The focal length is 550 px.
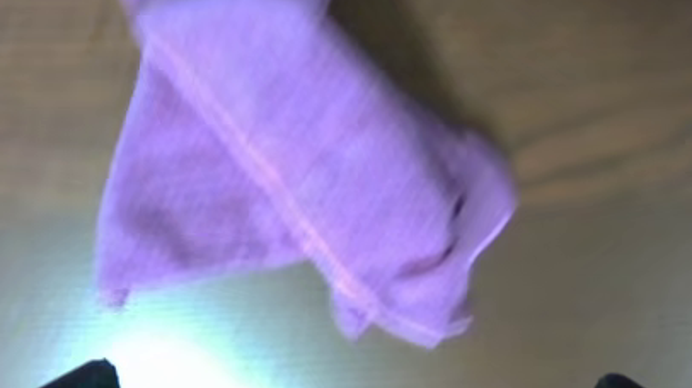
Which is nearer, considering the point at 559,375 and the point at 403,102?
the point at 403,102

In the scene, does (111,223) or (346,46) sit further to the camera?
(111,223)

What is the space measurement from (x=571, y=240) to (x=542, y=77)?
0.09 m

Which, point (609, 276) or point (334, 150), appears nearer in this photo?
point (334, 150)

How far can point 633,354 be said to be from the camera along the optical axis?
0.30 meters

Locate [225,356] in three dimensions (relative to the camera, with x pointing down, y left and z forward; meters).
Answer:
(0.086, 0.064, 0.291)

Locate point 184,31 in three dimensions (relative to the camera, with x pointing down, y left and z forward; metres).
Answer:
(-0.072, 0.071, 0.246)

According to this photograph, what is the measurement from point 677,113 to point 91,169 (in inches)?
11.67

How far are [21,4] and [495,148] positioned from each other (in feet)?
0.79

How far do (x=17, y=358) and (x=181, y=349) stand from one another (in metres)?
0.09

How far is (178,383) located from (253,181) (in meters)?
0.12

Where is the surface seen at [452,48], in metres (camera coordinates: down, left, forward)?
(-0.071, -0.052, 0.272)

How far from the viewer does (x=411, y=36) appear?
0.887 ft

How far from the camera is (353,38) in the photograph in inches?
10.60

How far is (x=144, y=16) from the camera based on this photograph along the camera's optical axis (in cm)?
24.9

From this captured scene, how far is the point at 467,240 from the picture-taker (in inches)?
10.96

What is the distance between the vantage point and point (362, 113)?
25.3 cm

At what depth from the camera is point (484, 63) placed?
0.27m

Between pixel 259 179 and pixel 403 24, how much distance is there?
0.10m

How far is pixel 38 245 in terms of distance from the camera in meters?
0.28

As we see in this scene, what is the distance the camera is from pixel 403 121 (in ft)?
0.84
